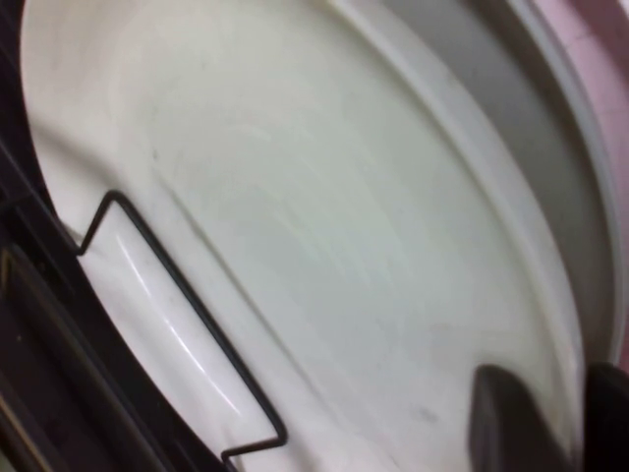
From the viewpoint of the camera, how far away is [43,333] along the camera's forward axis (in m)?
0.246

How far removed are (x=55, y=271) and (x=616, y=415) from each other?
223mm

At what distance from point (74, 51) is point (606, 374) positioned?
0.530ft

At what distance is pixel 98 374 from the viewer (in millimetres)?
250

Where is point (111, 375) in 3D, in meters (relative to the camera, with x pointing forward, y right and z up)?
(0.256, -0.084, -0.057)

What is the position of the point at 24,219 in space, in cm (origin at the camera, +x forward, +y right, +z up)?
(25.4, -12.0, 1.0)

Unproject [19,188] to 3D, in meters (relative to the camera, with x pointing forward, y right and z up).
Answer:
(0.256, -0.123, 0.023)

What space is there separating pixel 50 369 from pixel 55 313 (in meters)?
0.023

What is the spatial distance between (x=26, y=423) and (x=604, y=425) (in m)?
0.209

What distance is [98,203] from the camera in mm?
210

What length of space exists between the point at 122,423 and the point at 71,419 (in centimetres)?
2.0

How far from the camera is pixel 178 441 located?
257mm

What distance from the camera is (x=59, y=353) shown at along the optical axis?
0.809 feet

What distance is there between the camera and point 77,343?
249mm

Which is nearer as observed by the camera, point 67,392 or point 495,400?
point 495,400

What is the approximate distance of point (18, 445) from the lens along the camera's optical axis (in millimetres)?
229

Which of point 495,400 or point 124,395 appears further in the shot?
point 124,395

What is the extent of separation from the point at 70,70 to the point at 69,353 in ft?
0.399

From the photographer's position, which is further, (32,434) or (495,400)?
(32,434)

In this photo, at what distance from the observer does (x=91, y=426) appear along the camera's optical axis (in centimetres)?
24.4

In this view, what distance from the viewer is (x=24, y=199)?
0.840 feet
